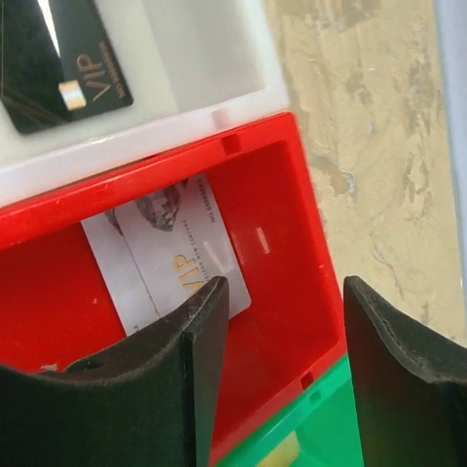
Question: How far in front of the end effector tip, along its axis, is the black credit card (inches)? Roughly is fine.
Answer: 4 in

Question: How far must the arm move sideways so the gripper is aligned with the black credit card (inches)? Roughly is fine.
Answer: left 4 in

